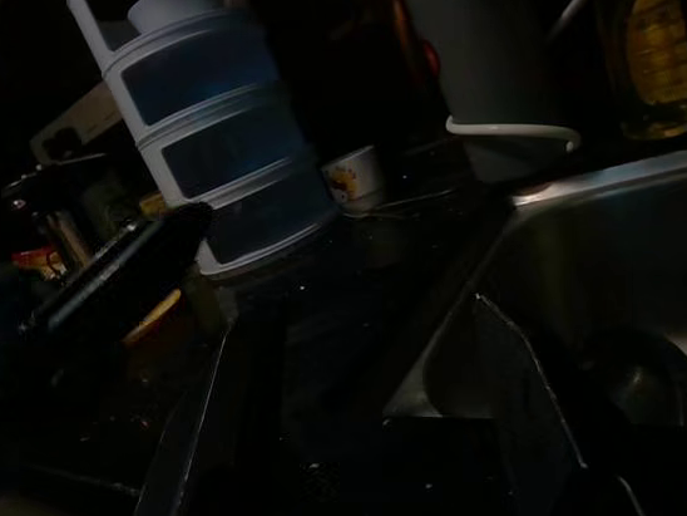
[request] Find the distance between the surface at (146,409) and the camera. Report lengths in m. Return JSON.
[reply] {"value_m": 0.370}
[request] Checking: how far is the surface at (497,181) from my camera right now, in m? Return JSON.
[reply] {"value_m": 0.556}
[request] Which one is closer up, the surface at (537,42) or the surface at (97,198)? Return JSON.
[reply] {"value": "surface at (537,42)"}
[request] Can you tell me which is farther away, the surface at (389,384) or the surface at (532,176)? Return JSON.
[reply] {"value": "surface at (532,176)"}
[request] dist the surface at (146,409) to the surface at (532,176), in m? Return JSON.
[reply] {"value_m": 0.431}
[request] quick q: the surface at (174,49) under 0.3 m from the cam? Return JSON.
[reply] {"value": false}
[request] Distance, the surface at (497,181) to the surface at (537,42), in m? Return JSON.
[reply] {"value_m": 0.146}
